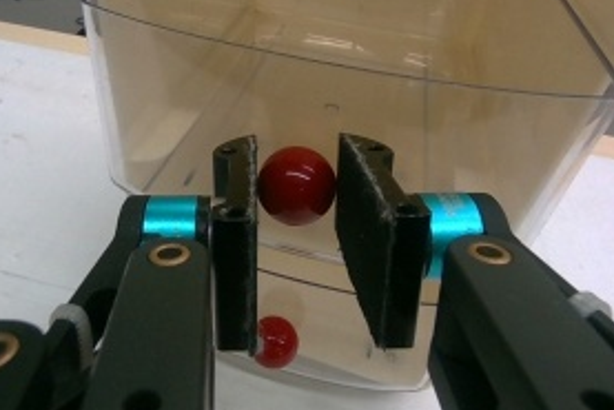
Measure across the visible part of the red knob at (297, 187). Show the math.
Physical size ≈ 1.9 cm
Endpoints: (297, 147), (297, 224)
Apparent size = 224 - 147 = 77 px
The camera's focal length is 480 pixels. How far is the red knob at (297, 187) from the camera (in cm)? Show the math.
Depth = focal length * physical size / apparent size = 480 * 1.9 / 77 = 11.8 cm
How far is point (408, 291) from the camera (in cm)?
7.9
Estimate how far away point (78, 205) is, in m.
0.286
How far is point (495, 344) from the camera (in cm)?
5.5
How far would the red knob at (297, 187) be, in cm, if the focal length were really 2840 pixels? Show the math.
Depth = focal length * physical size / apparent size = 2840 * 1.9 / 77 = 70.1 cm
